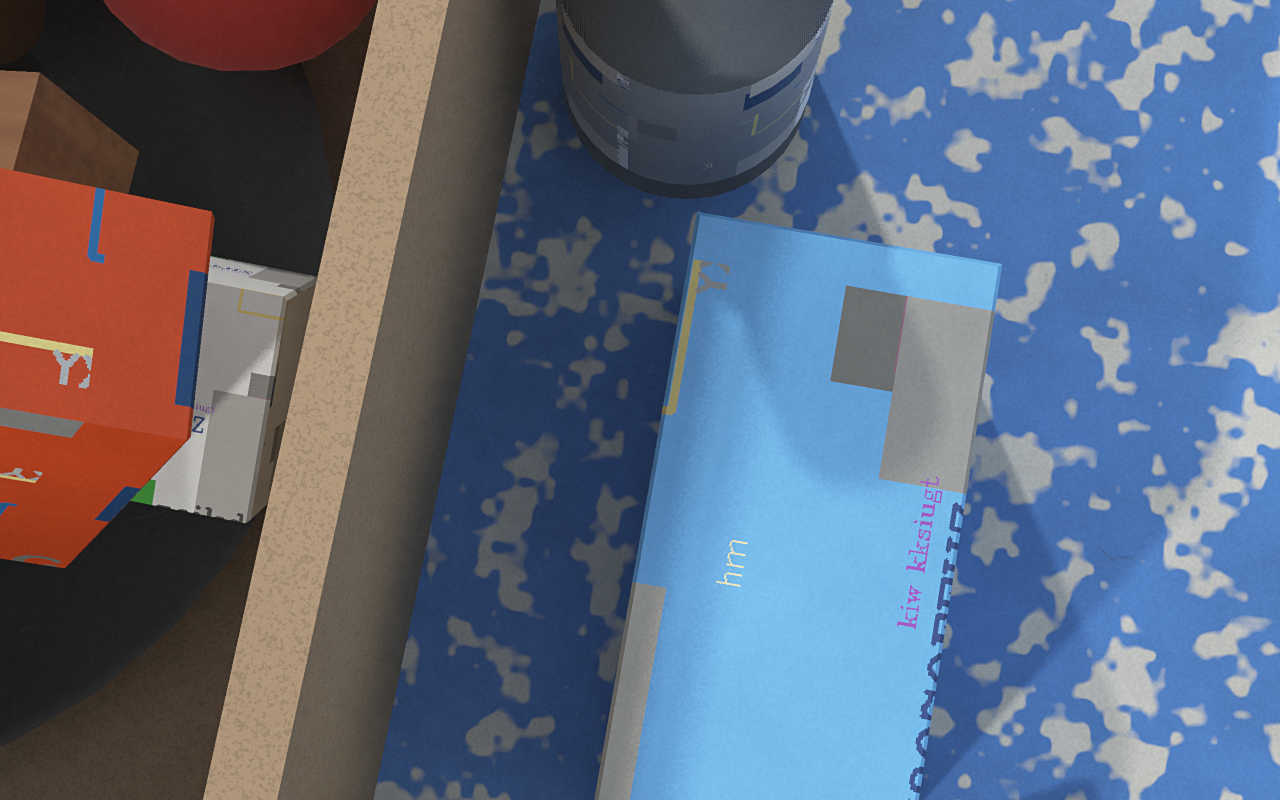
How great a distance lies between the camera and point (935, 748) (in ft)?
1.992

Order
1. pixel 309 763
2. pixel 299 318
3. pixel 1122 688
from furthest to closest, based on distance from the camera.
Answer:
pixel 1122 688 > pixel 299 318 > pixel 309 763

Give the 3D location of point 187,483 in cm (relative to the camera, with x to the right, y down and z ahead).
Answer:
(-9.2, 1.7, 55.0)

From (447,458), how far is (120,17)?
0.411 feet

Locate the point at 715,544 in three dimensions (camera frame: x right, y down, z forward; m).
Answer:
(0.015, 0.029, 0.534)

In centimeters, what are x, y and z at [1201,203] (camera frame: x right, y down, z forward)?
(13.1, -4.6, 62.7)

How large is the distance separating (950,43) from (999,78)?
0.014 meters

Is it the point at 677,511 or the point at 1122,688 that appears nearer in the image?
the point at 677,511

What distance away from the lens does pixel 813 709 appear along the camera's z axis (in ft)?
1.735

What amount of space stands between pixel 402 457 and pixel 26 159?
92 mm

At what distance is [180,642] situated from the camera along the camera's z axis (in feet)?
1.991

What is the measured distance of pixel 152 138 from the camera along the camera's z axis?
616mm

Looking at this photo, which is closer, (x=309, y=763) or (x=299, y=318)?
(x=309, y=763)

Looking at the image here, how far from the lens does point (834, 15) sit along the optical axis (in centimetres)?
63.3

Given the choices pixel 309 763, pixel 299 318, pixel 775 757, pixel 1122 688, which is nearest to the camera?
pixel 309 763

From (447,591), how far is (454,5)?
7.24 inches

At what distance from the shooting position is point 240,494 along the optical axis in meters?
0.550

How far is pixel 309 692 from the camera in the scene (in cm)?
45.1

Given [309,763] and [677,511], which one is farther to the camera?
[677,511]

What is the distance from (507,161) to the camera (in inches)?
24.70

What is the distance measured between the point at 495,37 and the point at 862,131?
4.59 inches

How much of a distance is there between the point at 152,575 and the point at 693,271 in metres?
0.142

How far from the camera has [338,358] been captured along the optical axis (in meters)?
0.448
